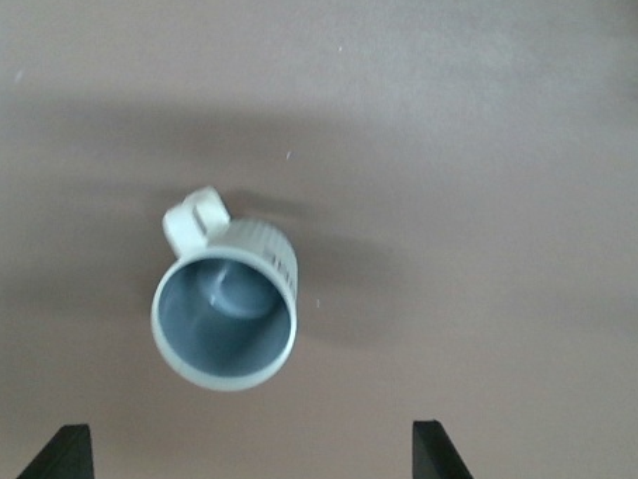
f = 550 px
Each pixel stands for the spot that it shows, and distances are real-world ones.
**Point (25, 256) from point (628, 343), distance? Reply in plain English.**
Point (628, 343) lies at a distance from point (25, 256) of about 45.5 centimeters.

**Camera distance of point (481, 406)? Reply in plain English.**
The photo places point (481, 406) at a depth of 42.6 centimeters.

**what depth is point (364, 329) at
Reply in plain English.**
Point (364, 329) sits 41.1 centimeters from the camera.

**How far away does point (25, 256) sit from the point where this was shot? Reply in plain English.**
The range from the camera to point (25, 256) is 40.0 centimeters.

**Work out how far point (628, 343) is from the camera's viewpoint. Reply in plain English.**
Point (628, 343) is at a depth of 41.1 centimeters.

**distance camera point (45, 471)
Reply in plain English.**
Looking through the camera, point (45, 471) is about 12.0 centimeters away.

